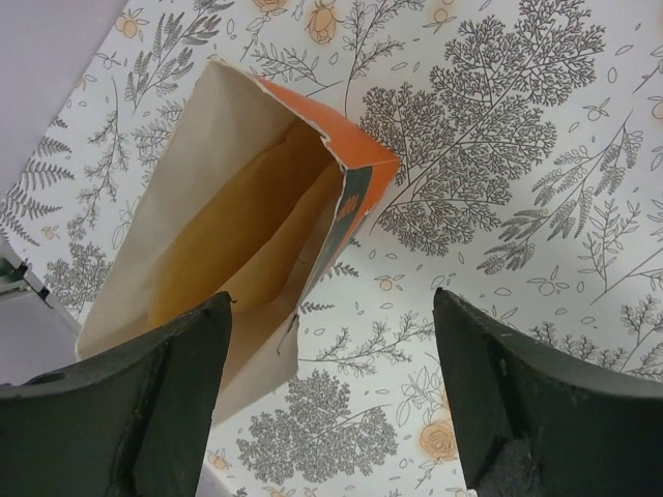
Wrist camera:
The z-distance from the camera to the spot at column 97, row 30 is 27.0 centimeters.
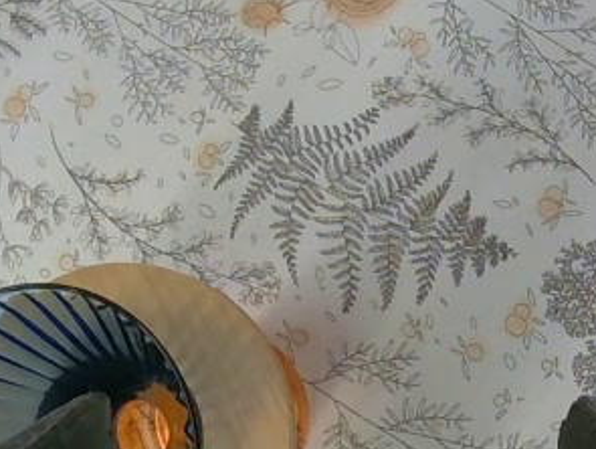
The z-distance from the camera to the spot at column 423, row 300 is 39.2 centimeters.
